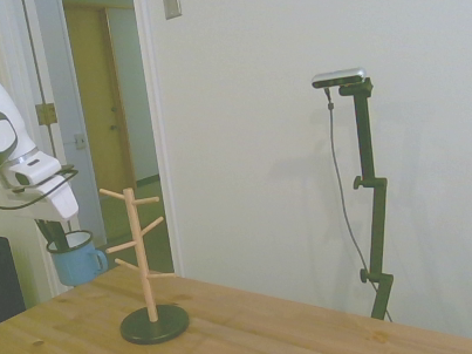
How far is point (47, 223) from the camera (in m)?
0.86
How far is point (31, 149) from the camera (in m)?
0.81
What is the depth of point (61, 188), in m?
0.79
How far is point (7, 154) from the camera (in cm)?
73.5
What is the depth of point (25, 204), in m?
0.86
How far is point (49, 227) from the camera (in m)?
0.87
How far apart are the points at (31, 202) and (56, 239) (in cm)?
8.9
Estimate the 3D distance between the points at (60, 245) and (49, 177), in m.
0.16
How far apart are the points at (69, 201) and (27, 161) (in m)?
0.10
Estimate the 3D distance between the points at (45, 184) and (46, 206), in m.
0.05
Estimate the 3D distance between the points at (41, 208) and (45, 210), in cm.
0.9
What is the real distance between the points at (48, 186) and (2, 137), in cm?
10.7
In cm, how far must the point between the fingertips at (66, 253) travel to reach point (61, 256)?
1.3
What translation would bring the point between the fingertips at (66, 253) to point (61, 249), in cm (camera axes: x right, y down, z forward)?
-0.4, -1.1, -1.9
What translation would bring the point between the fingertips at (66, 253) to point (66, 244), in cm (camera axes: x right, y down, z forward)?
0.4, -1.9, -1.3
